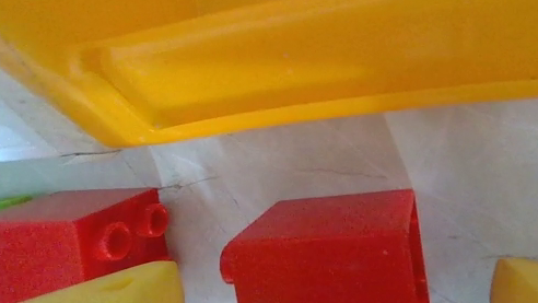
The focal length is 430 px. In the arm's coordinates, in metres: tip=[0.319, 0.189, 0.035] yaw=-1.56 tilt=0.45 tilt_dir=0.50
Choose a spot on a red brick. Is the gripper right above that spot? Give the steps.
Red brick: at (328, 290)
Spot straight below the gripper: (335, 282)
Gap right in the picture ≈ 0.000 m
Gap up in the picture ≈ 0.002 m
Picture right, in the arm's axes = (cos(yaw), sin(yaw)) = (cos(-1.56), sin(-1.56)) = (0.011, -1.000)
Picture up, in the arm's axes = (-sin(yaw), cos(yaw)) = (1.000, 0.011)
Move = gap right × picture right + gap up × picture up = 0.000 × (0.011, -1.000) + 0.002 × (1.000, 0.011) = (0.002, 0.000) m
Target = tip + move = (0.319, 0.189) + (0.002, 0.000) = (0.321, 0.189) m
Distance to move = √(0.002² + 0.000²) = 0.002 m
Lined up (within 0.02 m)? 0.002 < 0.02, so yes
